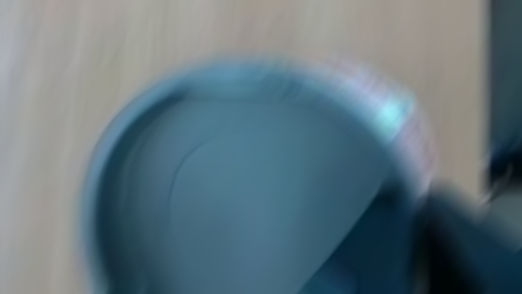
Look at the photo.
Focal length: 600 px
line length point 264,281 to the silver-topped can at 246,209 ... 0.016 metres
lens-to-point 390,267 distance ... 0.073 metres
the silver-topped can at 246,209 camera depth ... 0.127 metres
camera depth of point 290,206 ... 0.124 metres
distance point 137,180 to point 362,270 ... 0.069 metres
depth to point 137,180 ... 0.131 metres
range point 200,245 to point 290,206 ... 0.021 metres
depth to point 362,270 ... 0.073 metres
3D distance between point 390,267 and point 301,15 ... 0.272 metres
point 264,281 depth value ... 0.129 metres
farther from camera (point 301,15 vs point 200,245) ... Point 301,15
